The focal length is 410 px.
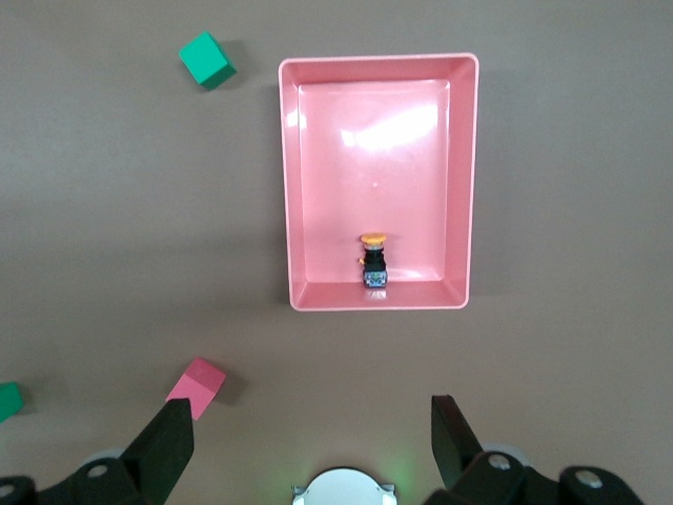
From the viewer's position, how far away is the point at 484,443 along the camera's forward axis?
70.9 centimetres

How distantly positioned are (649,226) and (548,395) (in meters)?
0.312

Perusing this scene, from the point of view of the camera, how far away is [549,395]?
0.684 meters

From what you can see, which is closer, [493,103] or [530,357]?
[493,103]

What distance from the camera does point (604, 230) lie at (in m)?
0.619

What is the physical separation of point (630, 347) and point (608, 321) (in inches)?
2.45

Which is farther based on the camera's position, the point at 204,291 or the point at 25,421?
the point at 25,421

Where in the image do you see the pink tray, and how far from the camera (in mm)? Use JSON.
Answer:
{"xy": [463, 189], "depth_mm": 556}

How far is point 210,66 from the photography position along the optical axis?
53.9cm

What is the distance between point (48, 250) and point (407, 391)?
63.5 centimetres

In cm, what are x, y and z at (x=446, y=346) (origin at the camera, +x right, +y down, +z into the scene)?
(17.7, 15.2, 67.0)

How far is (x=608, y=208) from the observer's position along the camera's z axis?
2.005 feet

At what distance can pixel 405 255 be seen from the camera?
0.638 metres

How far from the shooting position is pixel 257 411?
0.709 metres

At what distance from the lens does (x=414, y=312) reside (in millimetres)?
659

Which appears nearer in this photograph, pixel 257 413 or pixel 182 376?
pixel 182 376

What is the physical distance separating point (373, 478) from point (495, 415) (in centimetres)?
24.6

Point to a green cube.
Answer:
(6,401)

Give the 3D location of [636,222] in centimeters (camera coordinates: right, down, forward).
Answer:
(45.4, -4.8, 61.4)
